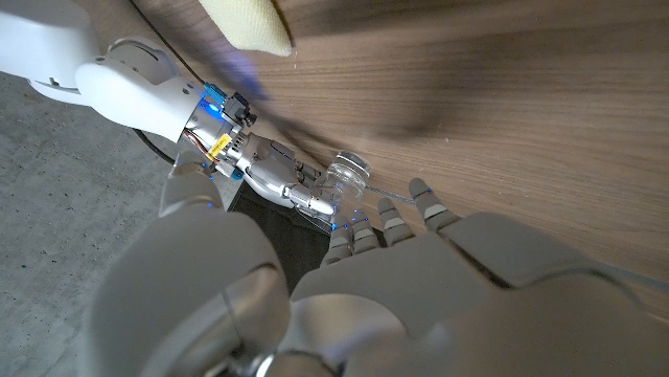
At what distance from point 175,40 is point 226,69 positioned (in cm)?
8.6

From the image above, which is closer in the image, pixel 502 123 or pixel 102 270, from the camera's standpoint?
pixel 502 123

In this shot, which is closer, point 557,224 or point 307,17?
point 307,17

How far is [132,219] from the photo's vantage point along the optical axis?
2.727 ft

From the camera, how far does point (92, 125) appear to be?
70.7cm

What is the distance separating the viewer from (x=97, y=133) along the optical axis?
28.26 inches

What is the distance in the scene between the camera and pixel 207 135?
280 mm

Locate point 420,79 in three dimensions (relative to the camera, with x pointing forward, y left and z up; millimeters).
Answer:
(180, -70, 82)

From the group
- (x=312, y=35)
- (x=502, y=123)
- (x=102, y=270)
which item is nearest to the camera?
(x=502, y=123)

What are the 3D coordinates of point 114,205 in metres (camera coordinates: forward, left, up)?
(0.785, 0.726, -0.034)

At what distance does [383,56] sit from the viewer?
18.0cm

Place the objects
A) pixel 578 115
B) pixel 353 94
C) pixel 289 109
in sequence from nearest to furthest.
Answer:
1. pixel 578 115
2. pixel 353 94
3. pixel 289 109

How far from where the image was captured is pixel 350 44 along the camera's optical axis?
7.35 inches

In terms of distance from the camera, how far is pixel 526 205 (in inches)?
9.59

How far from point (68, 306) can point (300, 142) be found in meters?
0.97

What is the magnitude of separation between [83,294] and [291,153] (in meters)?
0.94

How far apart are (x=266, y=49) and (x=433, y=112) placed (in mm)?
164

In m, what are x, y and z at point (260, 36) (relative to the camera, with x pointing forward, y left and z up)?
(0.204, 0.060, 0.127)

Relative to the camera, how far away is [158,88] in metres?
0.26

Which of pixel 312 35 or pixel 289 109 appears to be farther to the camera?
pixel 289 109

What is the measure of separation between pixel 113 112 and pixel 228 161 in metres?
0.13

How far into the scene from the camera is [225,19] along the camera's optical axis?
205 mm

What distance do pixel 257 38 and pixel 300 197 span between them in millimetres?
163
